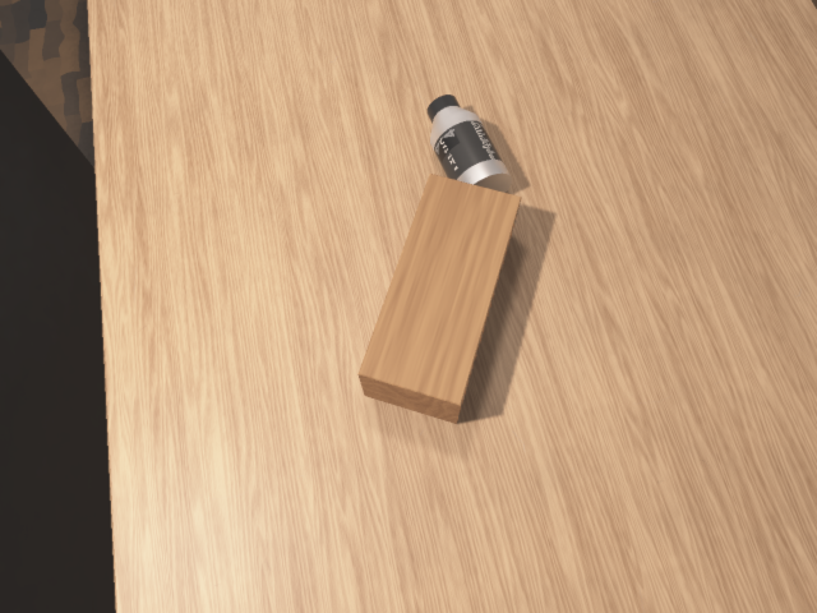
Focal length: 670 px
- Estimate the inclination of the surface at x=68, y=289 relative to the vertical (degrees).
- 0 deg
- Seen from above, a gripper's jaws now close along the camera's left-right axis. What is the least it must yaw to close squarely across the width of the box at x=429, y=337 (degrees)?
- 20 deg
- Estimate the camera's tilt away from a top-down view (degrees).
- 22 deg
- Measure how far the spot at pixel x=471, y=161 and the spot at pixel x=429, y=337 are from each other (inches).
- 6.6 in
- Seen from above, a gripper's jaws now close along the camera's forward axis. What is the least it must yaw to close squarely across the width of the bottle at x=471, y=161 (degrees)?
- 68 deg
